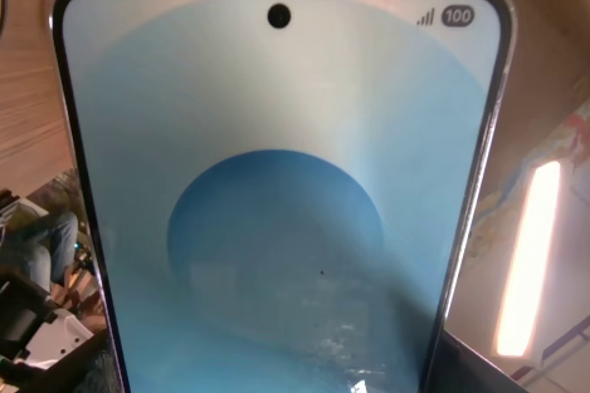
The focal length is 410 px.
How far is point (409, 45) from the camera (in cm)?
6.2
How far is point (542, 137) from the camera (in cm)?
89.6
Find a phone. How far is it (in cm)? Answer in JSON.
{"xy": [281, 102], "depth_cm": 6.6}
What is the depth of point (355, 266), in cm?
7.9
